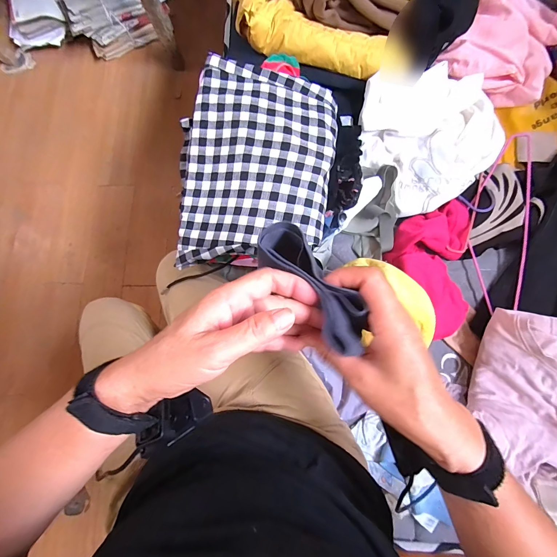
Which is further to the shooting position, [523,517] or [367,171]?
[367,171]

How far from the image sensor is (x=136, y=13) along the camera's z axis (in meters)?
1.196

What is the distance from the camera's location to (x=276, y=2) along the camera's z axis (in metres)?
0.517

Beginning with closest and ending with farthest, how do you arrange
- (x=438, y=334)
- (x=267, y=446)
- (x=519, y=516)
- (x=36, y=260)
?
(x=519, y=516) < (x=267, y=446) < (x=438, y=334) < (x=36, y=260)

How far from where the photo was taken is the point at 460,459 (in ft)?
0.706

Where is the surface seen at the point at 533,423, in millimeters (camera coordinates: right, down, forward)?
(400, 226, 455)

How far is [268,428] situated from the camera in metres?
0.365

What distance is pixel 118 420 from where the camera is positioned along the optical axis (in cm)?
21.4

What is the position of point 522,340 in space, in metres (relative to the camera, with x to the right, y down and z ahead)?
(0.398, 0.102, 0.473)

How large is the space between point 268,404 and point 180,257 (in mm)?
246

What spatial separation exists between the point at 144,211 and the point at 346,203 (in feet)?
3.400

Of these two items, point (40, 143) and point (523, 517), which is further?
point (40, 143)

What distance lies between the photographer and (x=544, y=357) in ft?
1.513

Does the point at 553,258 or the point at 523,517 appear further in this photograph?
the point at 553,258

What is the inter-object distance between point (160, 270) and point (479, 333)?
61.3 centimetres

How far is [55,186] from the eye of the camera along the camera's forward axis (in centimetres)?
116.1

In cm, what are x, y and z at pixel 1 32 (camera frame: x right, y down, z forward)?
(-122.1, -108.5, 127.8)

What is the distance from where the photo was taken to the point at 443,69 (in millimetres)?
573

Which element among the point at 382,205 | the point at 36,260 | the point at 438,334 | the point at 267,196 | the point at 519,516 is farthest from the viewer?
the point at 36,260

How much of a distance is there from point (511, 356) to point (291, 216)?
43.5 centimetres

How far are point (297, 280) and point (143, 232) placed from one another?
119.3 cm

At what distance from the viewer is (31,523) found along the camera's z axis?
0.234m

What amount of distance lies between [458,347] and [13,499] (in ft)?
2.064
